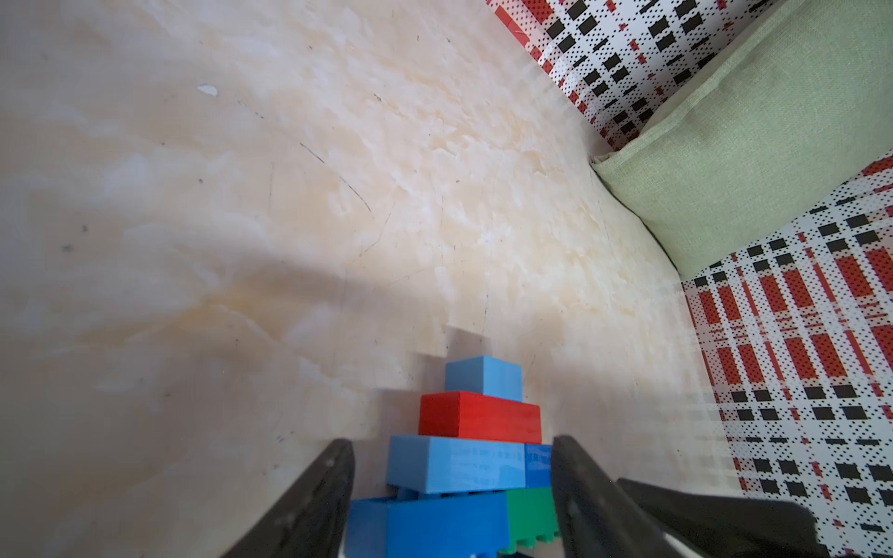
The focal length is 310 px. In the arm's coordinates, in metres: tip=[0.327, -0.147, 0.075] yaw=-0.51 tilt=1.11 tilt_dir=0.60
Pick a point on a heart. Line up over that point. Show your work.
Heart: at (463, 463)
Going straight down, the gripper lands at: (354, 450)
Error right in the picture ≈ 0.037 m
Error up in the picture ≈ -0.005 m
Picture right, in the arm's axes = (cos(yaw), sin(yaw)) = (cos(-0.51), sin(-0.51)) = (0.873, -0.488)
Picture up, in the arm's axes = (-sin(yaw), cos(yaw)) = (0.488, 0.873)
Move = error right * picture right + error up * picture up = 0.037 * (0.873, -0.488) + (-0.005) * (0.488, 0.873) = (0.030, -0.022) m
Goal = tip + move = (0.327, -0.147) + (0.030, -0.022) = (0.357, -0.169) m
Length of the move = sqrt(0.030^2 + (-0.022)^2) = 0.037 m
Already lined up (within 0.02 m)? 0.037 >= 0.02, so no
